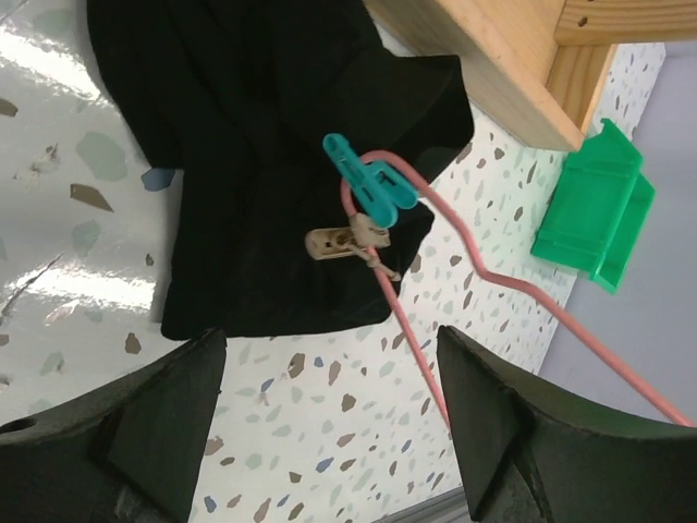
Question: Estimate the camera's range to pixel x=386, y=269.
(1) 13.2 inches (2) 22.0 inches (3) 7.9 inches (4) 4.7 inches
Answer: 3

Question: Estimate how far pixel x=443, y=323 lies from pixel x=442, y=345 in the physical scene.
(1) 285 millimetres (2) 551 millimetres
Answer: 1

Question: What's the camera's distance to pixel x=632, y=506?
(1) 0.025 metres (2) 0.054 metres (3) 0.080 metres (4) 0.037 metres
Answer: 2

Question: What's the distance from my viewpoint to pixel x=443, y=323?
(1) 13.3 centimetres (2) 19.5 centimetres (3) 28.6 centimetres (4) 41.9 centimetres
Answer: 4

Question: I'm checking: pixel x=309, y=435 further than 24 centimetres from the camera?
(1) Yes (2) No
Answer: 1

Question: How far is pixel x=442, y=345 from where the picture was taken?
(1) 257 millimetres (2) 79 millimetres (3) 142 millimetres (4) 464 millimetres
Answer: 3

